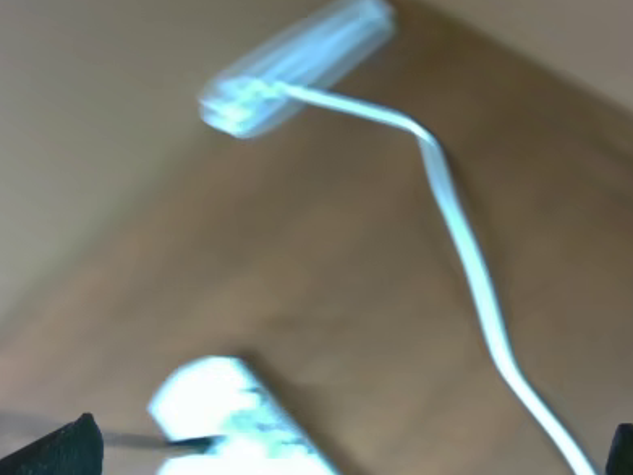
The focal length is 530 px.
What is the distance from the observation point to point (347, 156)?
0.475 m

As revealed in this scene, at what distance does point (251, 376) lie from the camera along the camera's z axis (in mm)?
412

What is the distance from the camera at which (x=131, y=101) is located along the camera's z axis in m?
0.485

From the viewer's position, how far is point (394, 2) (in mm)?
533

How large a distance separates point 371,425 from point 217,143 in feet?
0.997

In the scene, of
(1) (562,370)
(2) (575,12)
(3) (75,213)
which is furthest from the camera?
(3) (75,213)

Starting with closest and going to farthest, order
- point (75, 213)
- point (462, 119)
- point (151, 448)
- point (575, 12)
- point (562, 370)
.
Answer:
point (562, 370) → point (575, 12) → point (151, 448) → point (462, 119) → point (75, 213)

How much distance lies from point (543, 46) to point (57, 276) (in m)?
0.484

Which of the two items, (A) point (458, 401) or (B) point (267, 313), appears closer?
(A) point (458, 401)

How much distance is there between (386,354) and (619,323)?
0.550 feet

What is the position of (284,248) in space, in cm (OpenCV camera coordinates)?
(-2.7, 1.0, 45.4)

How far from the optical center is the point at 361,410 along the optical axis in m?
0.379

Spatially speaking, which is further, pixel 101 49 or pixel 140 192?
pixel 140 192

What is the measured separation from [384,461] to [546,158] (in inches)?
10.61

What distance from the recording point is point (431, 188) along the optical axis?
438mm

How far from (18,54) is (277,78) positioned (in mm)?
218

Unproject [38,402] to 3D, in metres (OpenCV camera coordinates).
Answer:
(-0.238, 0.142, 0.461)

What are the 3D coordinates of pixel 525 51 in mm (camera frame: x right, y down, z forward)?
(184, -164, 454)

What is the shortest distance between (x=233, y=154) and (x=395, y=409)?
28.1 centimetres

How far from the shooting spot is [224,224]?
482 millimetres

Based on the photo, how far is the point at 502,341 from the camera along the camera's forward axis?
0.371m

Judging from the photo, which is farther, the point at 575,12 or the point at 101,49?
the point at 101,49

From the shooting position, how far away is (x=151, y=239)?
49.9 centimetres
